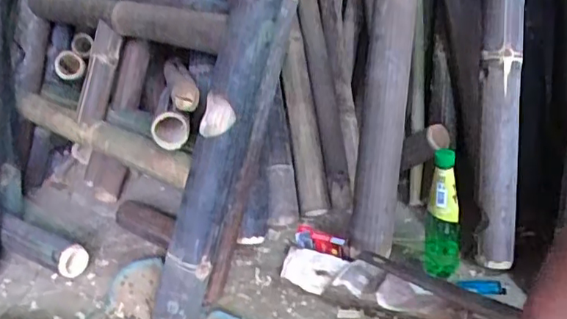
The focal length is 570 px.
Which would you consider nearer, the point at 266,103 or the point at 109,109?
the point at 266,103

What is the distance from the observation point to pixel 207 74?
104.6 cm

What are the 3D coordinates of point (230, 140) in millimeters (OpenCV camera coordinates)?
(-76, -28, 809)

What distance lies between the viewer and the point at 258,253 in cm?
103.6

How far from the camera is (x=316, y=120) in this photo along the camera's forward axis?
3.833 feet

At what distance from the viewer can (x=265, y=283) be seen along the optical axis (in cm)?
94.9

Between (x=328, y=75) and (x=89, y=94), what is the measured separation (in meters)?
0.488

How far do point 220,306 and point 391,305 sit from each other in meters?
0.269

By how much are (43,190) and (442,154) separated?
898 millimetres

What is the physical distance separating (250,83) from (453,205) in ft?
1.197

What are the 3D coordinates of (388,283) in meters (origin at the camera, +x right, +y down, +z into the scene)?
(0.156, 0.183, 0.841)

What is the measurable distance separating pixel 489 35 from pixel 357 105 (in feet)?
1.022

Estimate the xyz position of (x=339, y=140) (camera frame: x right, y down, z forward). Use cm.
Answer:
(11.5, -4.0, 116.7)

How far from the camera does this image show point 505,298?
0.882 meters

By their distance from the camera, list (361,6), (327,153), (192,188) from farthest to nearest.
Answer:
(361,6)
(327,153)
(192,188)

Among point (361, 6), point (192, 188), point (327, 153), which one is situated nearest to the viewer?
point (192, 188)

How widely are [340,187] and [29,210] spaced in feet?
2.177

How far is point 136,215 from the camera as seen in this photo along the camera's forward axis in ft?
3.521

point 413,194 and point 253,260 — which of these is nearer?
point 253,260

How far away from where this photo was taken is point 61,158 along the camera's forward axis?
1404 millimetres

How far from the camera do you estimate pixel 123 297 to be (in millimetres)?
893

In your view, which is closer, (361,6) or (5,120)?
(5,120)

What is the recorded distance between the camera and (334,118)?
1.187m
